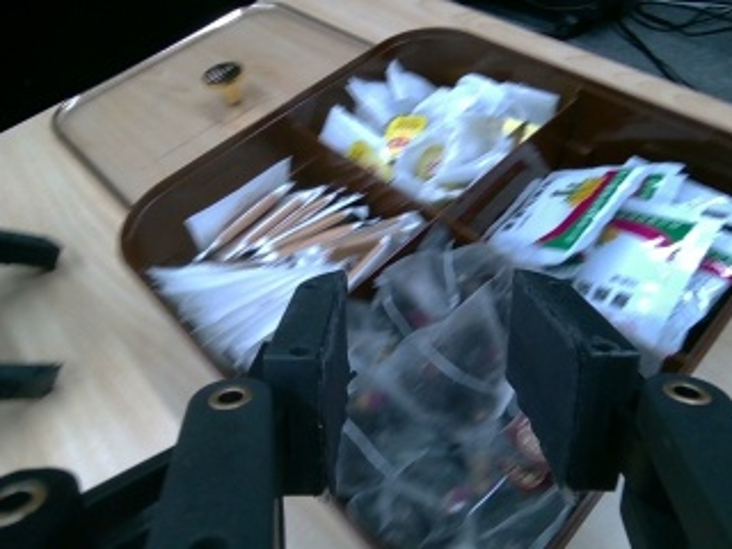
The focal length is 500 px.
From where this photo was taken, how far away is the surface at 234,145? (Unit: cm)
28.9cm
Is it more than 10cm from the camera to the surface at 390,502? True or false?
true
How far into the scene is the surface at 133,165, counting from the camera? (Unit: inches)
15.4in
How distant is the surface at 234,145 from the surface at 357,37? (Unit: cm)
22.9cm
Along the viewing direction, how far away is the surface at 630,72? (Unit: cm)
37.1cm
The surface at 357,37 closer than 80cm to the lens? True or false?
true
